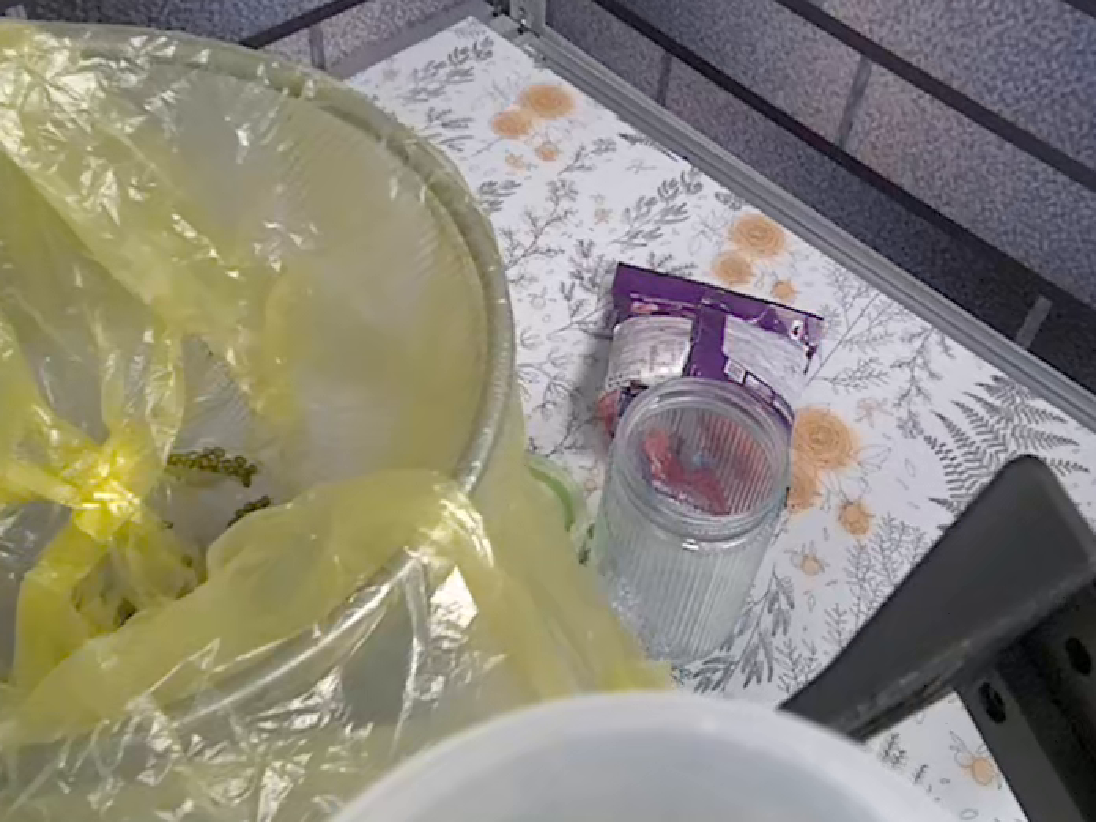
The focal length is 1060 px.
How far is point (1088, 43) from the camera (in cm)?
64.6
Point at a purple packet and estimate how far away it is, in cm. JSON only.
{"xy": [703, 333], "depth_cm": 62.9}
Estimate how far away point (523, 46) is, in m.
0.870
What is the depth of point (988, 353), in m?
0.740
